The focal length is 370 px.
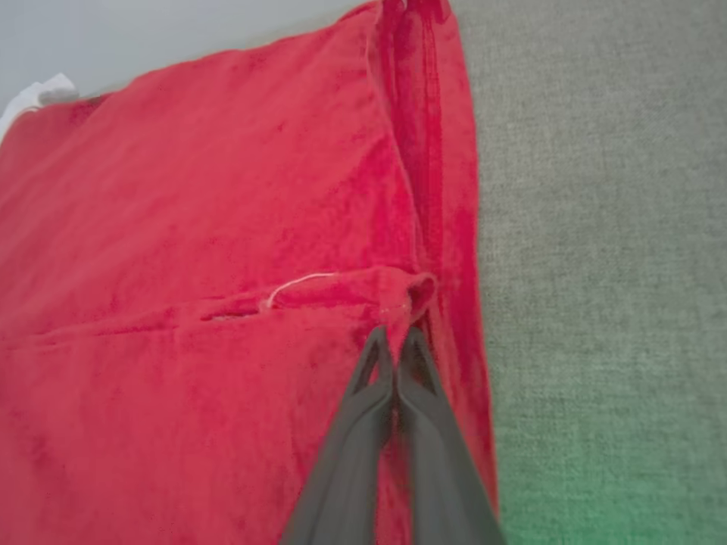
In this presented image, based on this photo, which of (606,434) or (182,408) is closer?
(606,434)

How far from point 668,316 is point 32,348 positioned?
0.250 m

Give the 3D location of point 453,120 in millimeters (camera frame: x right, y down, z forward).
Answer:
(34, -58, 139)

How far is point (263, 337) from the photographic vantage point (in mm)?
134

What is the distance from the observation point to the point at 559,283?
0.332ft

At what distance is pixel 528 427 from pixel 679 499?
3.4cm

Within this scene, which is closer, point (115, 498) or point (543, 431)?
point (543, 431)

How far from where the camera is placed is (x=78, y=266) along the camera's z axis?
192 mm

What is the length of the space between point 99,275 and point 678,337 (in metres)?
0.225

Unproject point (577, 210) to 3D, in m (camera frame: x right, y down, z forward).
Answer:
(0.064, -0.018, 0.106)

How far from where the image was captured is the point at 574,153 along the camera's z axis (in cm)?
11.3

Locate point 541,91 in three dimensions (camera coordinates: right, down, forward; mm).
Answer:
(62, -63, 126)

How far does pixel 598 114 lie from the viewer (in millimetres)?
115

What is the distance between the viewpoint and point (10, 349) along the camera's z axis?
0.184 m

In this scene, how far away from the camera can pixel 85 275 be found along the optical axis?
0.186m

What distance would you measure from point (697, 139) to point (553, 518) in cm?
11.2

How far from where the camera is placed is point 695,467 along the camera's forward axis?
0.249 ft

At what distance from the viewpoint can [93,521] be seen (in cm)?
13.2

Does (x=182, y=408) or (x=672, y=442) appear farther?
(x=182, y=408)

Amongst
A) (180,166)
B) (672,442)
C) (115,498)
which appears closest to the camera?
(672,442)

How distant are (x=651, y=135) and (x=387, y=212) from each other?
8.6 cm

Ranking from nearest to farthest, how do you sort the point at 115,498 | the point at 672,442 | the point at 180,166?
the point at 672,442 < the point at 115,498 < the point at 180,166
